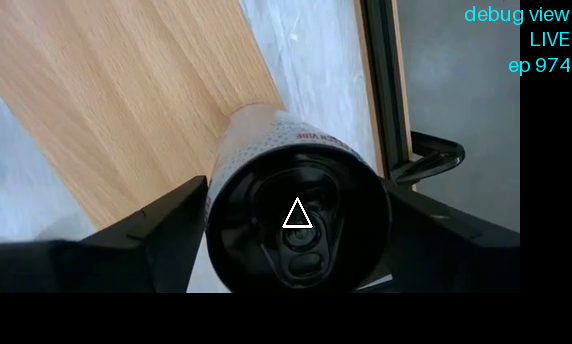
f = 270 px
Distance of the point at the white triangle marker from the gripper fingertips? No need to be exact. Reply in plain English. The fingertips are 0.03m from the point at the white triangle marker.
